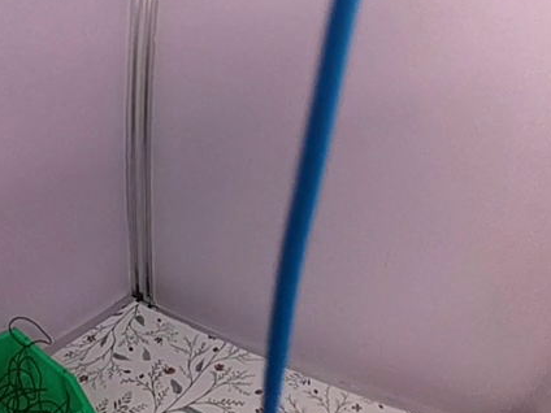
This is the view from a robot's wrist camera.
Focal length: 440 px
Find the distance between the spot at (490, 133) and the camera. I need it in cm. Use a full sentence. The estimated depth of the spot at (490, 133) from the camera is 48.2 centimeters.
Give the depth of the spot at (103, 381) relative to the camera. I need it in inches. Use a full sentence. The spot at (103, 381) is at a depth of 22.1 inches.
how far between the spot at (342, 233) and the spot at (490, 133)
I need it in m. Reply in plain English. Straight-line distance, the spot at (342, 233) to the spot at (490, 133): 0.240 meters.
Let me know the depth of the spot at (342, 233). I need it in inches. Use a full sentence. The spot at (342, 233) has a depth from the camera of 23.8 inches.
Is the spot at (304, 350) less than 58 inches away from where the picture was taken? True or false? true
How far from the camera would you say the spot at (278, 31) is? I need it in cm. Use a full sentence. From where the picture was taken, the spot at (278, 31) is about 56.3 centimeters away.
